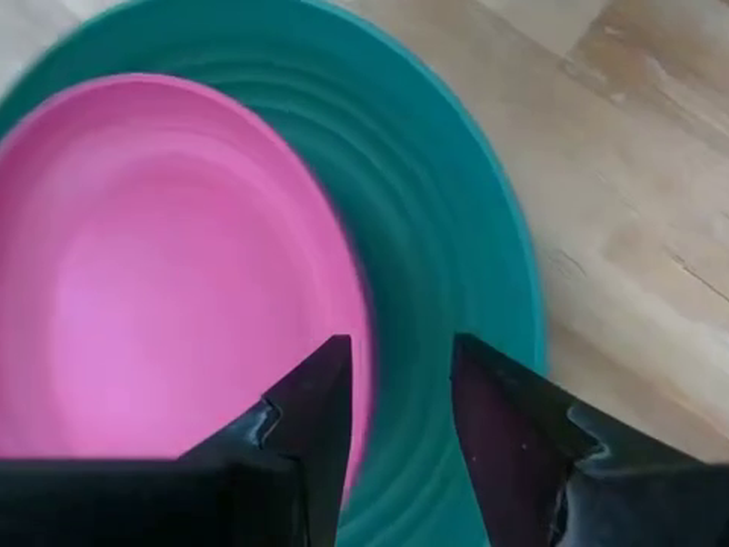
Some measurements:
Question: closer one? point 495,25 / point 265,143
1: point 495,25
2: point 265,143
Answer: 2

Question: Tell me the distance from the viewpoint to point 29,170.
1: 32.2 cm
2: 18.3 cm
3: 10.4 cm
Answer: 2

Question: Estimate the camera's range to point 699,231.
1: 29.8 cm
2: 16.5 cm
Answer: 2

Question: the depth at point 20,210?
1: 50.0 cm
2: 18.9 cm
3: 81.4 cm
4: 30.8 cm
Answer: 2

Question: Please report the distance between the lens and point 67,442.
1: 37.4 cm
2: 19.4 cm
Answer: 2

